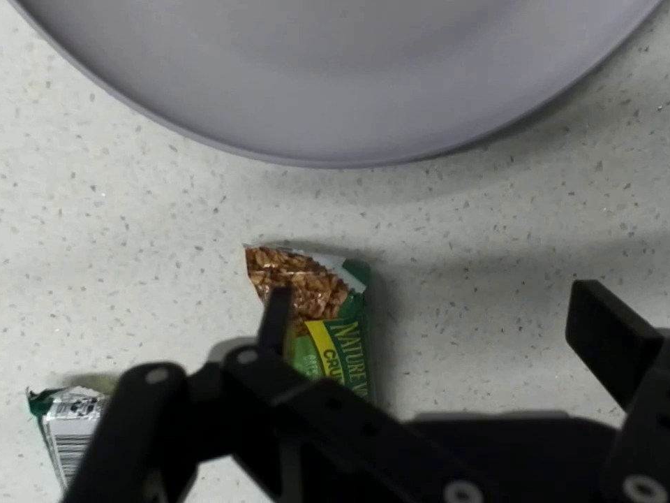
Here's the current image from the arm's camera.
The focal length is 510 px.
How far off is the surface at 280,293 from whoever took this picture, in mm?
149
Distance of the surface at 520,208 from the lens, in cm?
22
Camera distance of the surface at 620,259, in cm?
23
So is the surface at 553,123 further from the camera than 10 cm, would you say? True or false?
true
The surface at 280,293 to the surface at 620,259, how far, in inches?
7
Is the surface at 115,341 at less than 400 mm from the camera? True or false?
true
